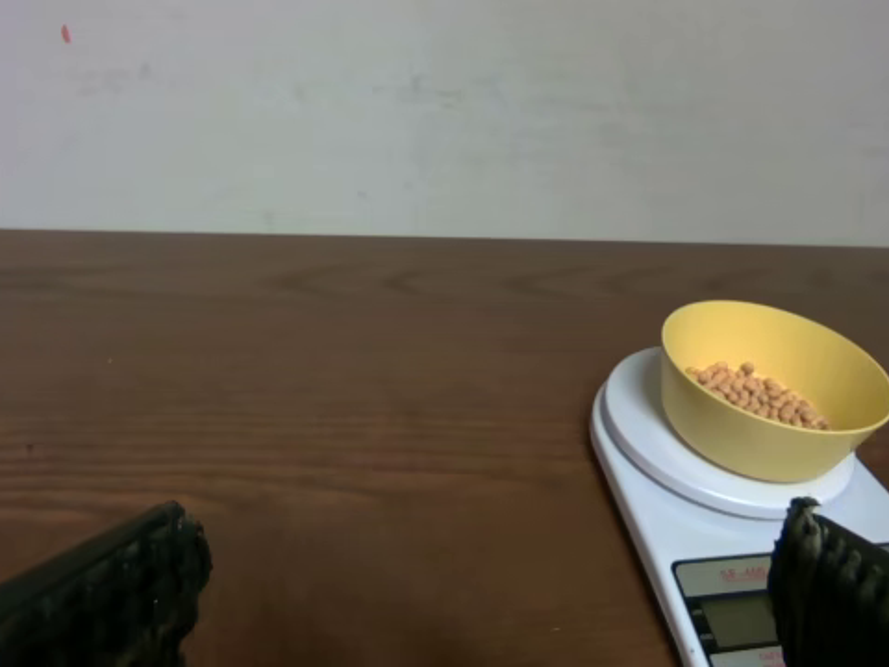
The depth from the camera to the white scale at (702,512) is 29.3 cm.
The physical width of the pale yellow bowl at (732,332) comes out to 10.9 cm.
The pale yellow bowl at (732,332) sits 36.3 cm from the camera.
